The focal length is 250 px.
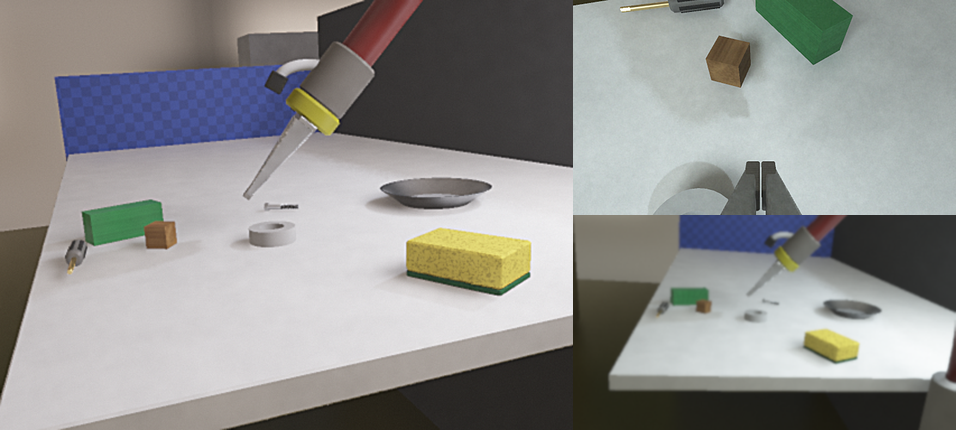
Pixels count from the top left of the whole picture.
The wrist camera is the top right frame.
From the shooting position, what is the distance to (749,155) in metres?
0.193

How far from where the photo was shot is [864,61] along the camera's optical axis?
24.7 cm

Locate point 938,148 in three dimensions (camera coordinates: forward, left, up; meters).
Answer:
(0.199, -0.140, -0.034)

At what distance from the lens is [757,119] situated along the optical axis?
0.210 metres

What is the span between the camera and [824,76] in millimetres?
236

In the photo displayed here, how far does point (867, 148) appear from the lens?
0.198 m

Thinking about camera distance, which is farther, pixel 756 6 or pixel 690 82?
pixel 756 6

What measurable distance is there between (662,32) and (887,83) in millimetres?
234

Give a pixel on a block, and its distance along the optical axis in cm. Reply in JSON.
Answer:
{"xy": [808, 24], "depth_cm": 21.8}

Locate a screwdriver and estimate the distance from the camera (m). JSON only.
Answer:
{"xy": [677, 5], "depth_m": 0.266}

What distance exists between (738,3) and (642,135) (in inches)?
7.31

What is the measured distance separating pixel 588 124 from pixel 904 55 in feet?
0.985

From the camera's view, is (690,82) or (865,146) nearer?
(865,146)

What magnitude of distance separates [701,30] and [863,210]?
0.227 metres

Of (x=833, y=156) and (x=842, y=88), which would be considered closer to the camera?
(x=833, y=156)

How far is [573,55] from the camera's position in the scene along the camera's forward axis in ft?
0.800

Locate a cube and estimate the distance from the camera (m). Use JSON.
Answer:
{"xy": [729, 61], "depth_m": 0.205}

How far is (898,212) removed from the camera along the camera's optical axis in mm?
173

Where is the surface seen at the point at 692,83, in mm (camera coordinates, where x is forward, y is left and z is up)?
(229, 67, 22)

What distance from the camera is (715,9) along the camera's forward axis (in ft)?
0.935
